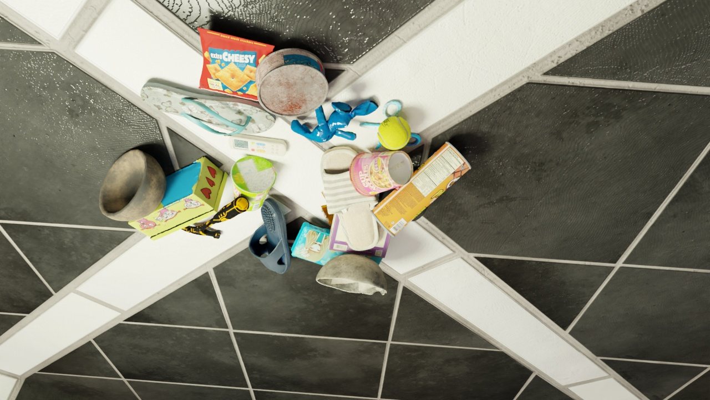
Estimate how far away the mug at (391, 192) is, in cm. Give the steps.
Endpoints: (378, 202), (417, 170)
Actual span: about 11.5 cm
Span in pixels = sqrt((417 - 378)^2 + (202 - 170)^2) = 50 px
Focal length: about 510 px
Depth = focal length * actual span / span in pixels = 510 * 11.5 / 50 = 117.3 cm
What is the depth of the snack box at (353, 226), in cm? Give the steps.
Endpoints: (330, 235), (390, 235)
Actual span: about 14.5 cm
Span in pixels = 390 - 330 = 60 px
Depth = focal length * actual span / span in pixels = 510 * 14.5 / 60 = 123.2 cm
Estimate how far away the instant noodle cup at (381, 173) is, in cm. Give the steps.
Endpoints: (349, 173), (413, 173)
Actual span: about 13.2 cm
Span in pixels = 413 - 349 = 64 px
Depth = focal length * actual span / span in pixels = 510 * 13.2 / 64 = 105.2 cm
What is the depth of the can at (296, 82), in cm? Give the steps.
Endpoints: (255, 81), (327, 82)
Actual span: about 13.3 cm
Span in pixels = sqrt((327 - 255)^2 + (82 - 81)^2) = 72 px
Depth = focal length * actual span / span in pixels = 510 * 13.3 / 72 = 94.2 cm
